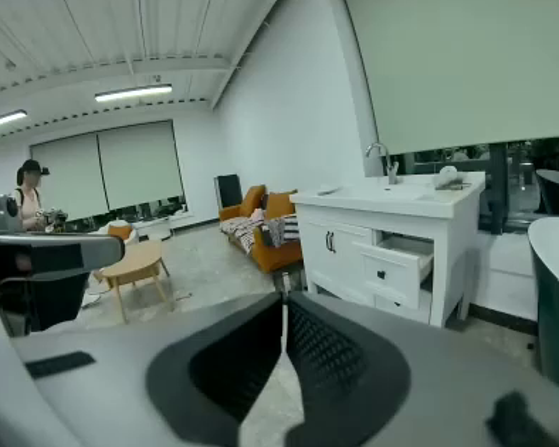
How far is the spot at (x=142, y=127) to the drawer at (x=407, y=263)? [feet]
About 17.9 ft.
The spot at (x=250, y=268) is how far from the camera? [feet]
About 7.8 ft.
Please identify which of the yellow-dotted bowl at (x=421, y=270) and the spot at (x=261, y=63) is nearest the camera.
I can't find the yellow-dotted bowl in this picture.
